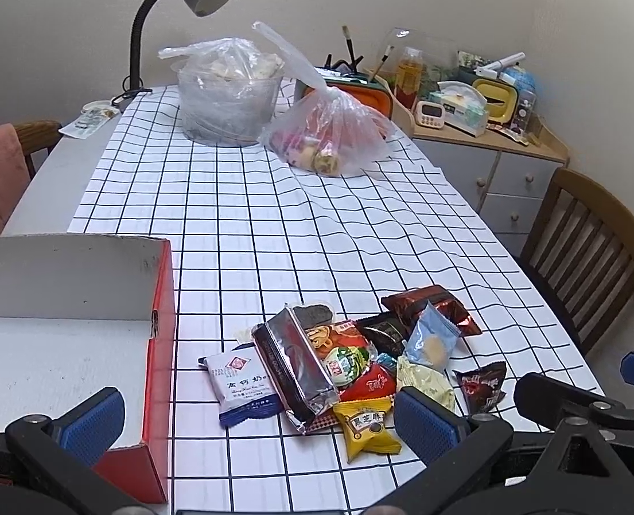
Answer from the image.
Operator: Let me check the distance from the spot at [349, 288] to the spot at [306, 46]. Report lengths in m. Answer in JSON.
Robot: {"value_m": 0.853}
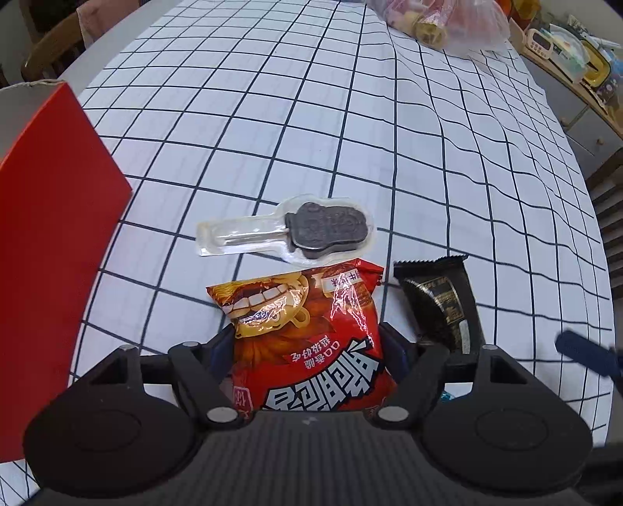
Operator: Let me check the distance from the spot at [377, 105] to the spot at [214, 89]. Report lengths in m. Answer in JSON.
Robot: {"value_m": 0.157}
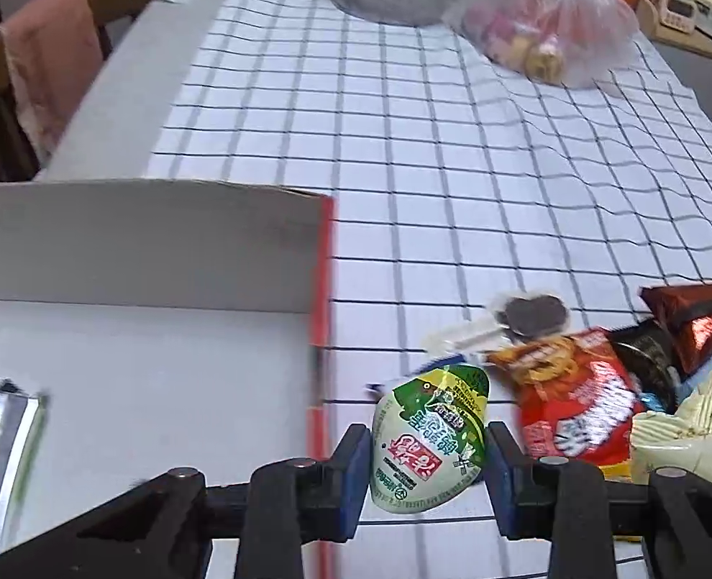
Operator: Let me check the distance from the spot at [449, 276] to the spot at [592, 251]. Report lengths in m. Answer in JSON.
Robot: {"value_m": 0.136}
